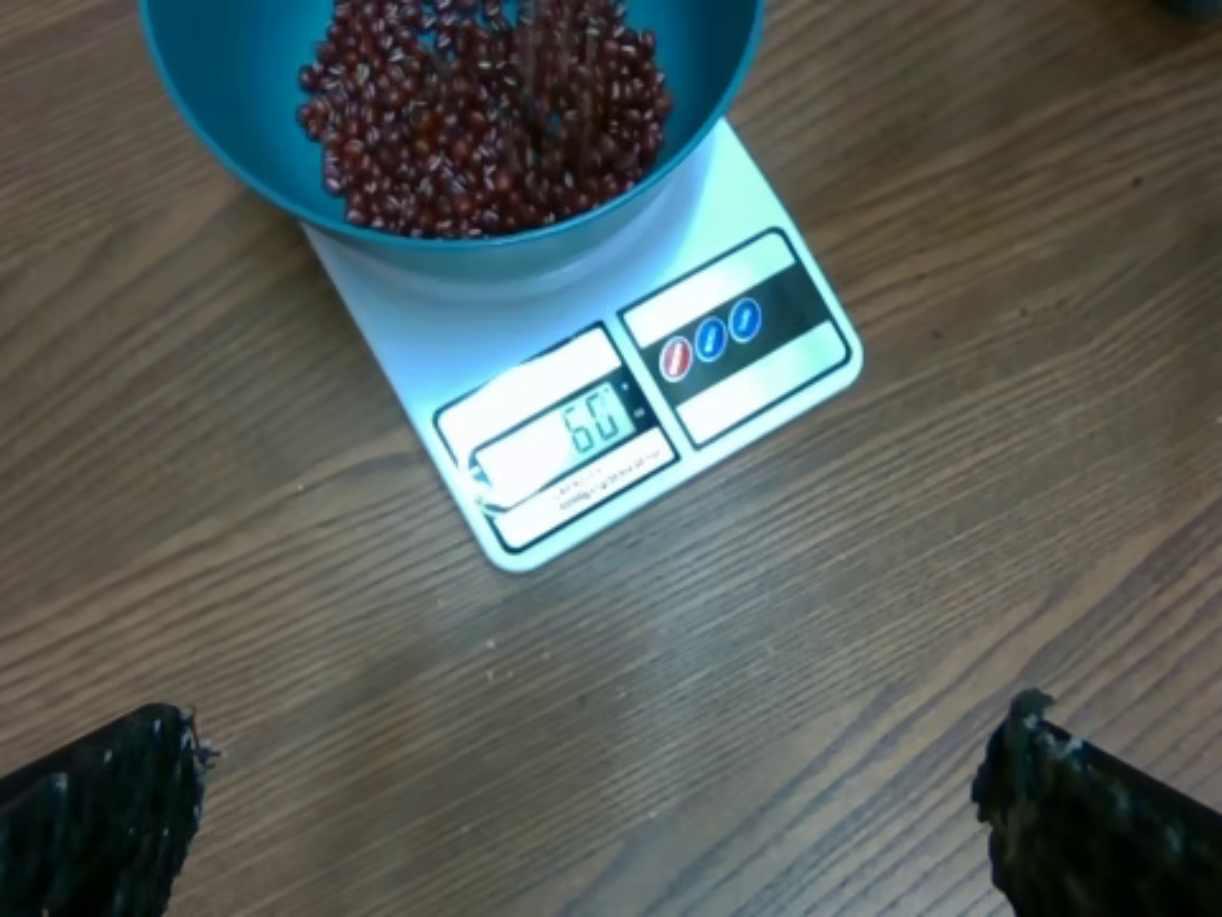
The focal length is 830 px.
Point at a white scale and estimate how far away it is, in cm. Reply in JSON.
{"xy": [586, 378], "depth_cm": 28.7}
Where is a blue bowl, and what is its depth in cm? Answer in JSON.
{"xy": [230, 47], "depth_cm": 24.7}
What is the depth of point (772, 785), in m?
0.285
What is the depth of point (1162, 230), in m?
0.326
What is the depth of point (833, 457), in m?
0.305
